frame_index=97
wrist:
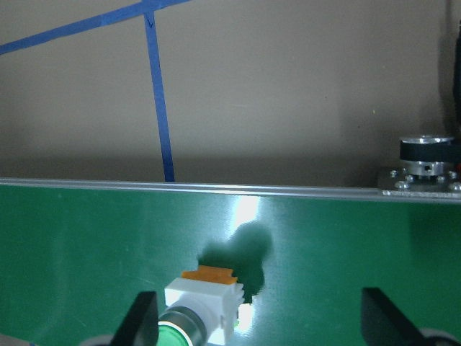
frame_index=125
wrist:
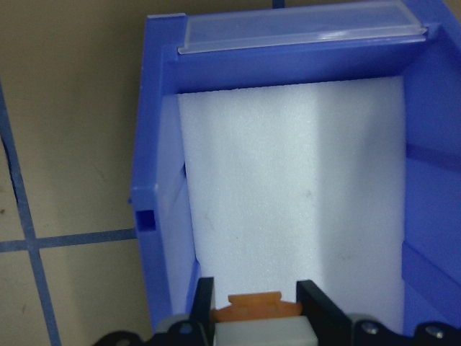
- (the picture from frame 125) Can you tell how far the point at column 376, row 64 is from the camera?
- ~23.7 cm
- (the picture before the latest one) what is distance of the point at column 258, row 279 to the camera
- ~21.4 cm
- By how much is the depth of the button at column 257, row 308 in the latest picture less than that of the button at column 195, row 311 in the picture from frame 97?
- 6.5 cm
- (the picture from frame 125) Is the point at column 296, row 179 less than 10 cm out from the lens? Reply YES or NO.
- NO
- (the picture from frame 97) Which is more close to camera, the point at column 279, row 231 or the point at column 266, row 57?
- The point at column 279, row 231
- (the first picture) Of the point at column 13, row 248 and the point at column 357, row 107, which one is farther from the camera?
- The point at column 13, row 248
